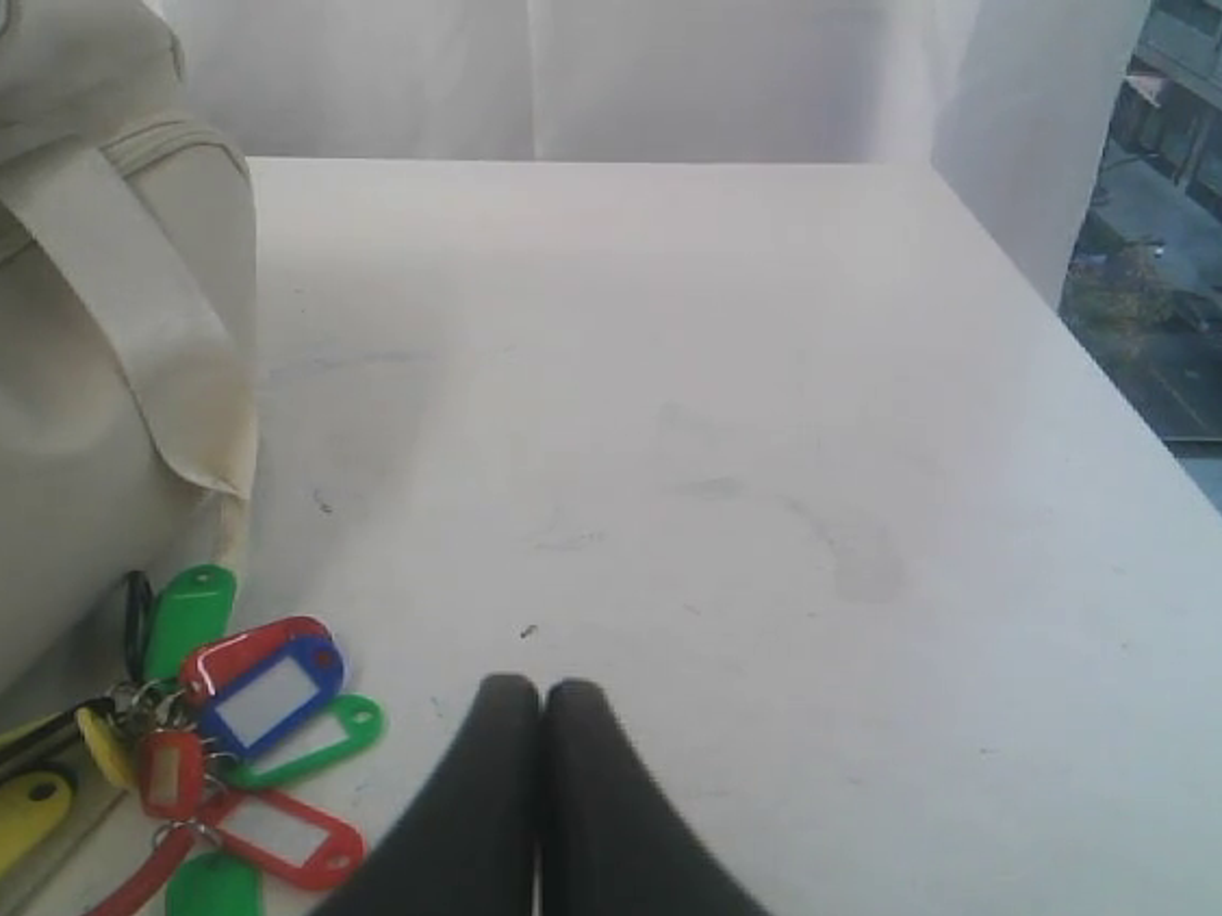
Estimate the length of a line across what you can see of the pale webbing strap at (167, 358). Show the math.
Real size ≈ 12.6 cm
Endpoints: (39, 153), (250, 490)
Apparent size = √((250 − 39)² + (490 − 153)²) = 398 px
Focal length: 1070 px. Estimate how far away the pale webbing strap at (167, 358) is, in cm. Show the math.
Distance = focal length × real size / apparent size = 1070 × 12.6 / 398 = 33.9 cm
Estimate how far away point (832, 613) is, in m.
0.366
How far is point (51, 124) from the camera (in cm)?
35.2
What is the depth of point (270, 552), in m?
0.389
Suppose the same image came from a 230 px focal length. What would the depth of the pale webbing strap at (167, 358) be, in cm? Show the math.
Distance = focal length × real size / apparent size = 230 × 12.6 / 398 = 7.3 cm
